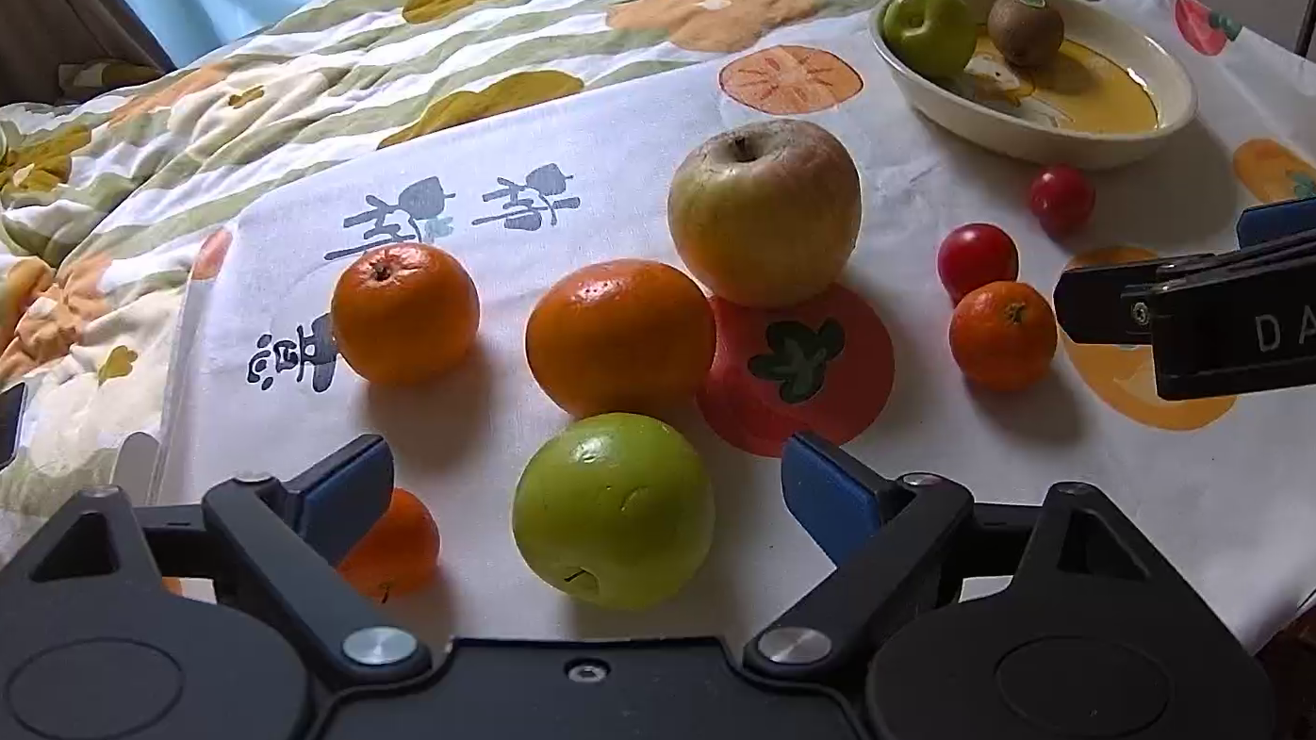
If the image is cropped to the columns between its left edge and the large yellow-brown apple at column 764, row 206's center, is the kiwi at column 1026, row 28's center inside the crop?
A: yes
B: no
B
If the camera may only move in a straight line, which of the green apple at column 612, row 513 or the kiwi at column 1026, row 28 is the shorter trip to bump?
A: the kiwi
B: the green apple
B
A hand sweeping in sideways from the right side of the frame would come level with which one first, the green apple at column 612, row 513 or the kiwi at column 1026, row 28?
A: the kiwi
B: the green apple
A
